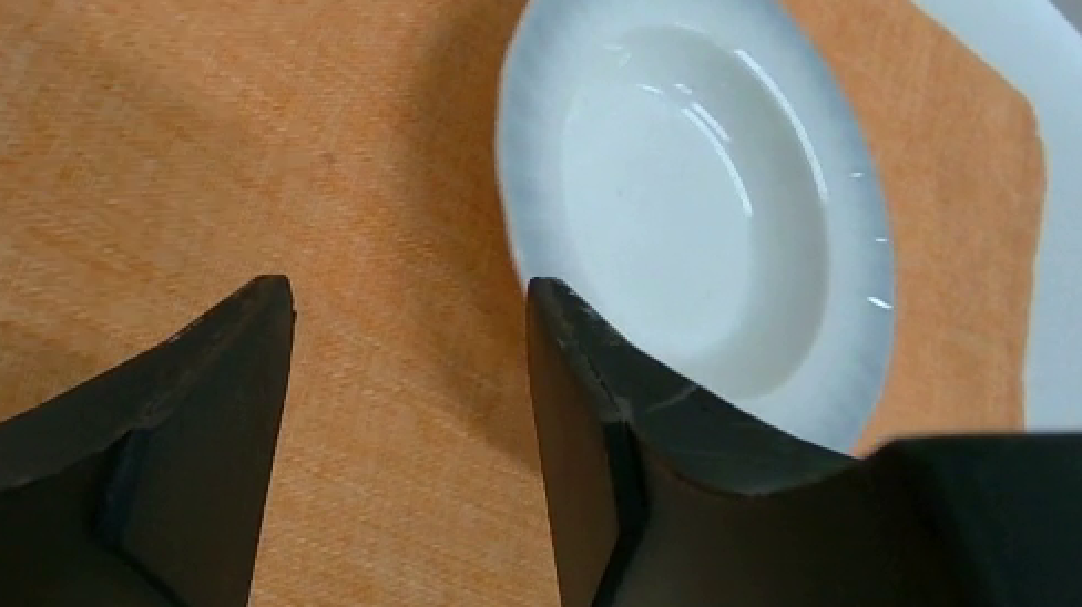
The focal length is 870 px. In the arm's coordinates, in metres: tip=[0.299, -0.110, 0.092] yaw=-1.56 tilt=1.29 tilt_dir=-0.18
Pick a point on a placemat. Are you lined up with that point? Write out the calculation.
Placemat: at (211, 63)
Going straight down, the gripper lands at: (262, 358)
Gap right in the picture ~ -0.020 m
Gap up in the picture ~ 0.072 m
Picture right, in the arm's axes = (cos(yaw), sin(yaw)) = (cos(-1.56), sin(-1.56)) = (0.011, -1.000)
Picture up, in the arm's axes = (-sin(yaw), cos(yaw)) = (1.000, 0.011)
Move = gap right * picture right + gap up * picture up = -0.020 * (0.011, -1.000) + 0.072 * (1.000, 0.011) = (0.072, 0.021) m
New position = tip + move = (0.299, -0.110) + (0.072, 0.021) = (0.371, -0.089) m
Distance to move = sqrt(0.072**2 + 0.021**2) = 0.075 m
Lined up (within 0.02 m)? 0.075 >= 0.02, so no
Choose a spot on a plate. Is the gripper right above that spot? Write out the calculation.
Plate: at (688, 178)
Going straight down, the gripper lands at: (262, 358)
Gap right in the picture ~ 0.150 m
Gap up in the picture ~ 0.075 m
Picture right, in the arm's axes = (cos(yaw), sin(yaw)) = (cos(-1.56), sin(-1.56)) = (0.011, -1.000)
Picture up, in the arm's axes = (-sin(yaw), cos(yaw)) = (1.000, 0.011)
Move = gap right * picture right + gap up * picture up = 0.150 * (0.011, -1.000) + 0.075 * (1.000, 0.011) = (0.077, -0.149) m
New position = tip + move = (0.299, -0.110) + (0.077, -0.149) = (0.376, -0.259) m
Distance to move = sqrt(0.077**2 + (-0.149)**2) = 0.168 m
Lined up (within 0.02 m)? 0.168 >= 0.02, so no
